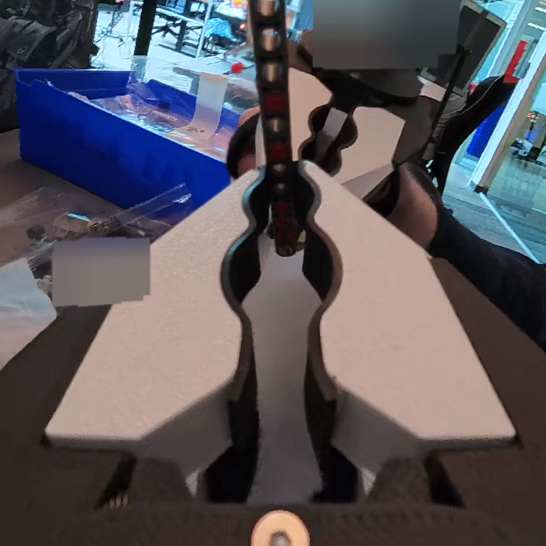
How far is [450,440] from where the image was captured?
6.6 cm

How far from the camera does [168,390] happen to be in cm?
7.2

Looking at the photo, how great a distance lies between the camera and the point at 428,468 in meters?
0.06

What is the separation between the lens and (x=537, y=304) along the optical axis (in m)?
0.40

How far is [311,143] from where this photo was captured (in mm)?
191

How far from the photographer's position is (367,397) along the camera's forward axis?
0.07 meters

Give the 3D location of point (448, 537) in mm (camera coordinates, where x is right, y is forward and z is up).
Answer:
(19, 53, -27)

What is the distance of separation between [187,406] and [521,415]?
0.05m

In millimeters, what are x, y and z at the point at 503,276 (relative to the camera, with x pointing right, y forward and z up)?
(199, 401, 0)

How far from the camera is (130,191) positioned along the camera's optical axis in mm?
508

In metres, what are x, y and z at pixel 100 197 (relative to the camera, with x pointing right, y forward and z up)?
(-0.194, 0.532, 0.090)

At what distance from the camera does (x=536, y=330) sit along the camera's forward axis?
40.1cm

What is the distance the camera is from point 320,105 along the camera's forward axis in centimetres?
20.8
